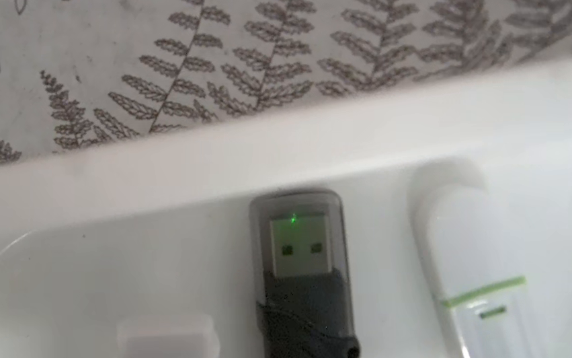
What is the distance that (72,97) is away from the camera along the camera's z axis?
0.087m

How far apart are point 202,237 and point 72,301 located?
3.2cm

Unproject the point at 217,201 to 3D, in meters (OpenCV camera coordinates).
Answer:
(-0.015, 0.004, 0.096)

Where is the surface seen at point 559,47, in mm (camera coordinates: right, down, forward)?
(51, -24, 105)

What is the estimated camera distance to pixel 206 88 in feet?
0.304

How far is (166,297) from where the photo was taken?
96 mm

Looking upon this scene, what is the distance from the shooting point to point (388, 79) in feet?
0.325

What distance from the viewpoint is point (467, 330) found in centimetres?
10.9

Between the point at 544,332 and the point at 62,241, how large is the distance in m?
0.102

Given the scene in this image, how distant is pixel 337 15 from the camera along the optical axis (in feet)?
0.312

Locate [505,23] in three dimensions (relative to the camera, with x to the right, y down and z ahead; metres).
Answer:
(0.040, -0.029, 0.102)

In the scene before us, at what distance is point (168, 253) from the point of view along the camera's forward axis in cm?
9.5

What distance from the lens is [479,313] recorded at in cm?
10.9

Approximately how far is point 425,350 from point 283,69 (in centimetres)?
6.4

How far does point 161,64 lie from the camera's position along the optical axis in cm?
9.0

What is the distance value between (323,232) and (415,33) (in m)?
0.041
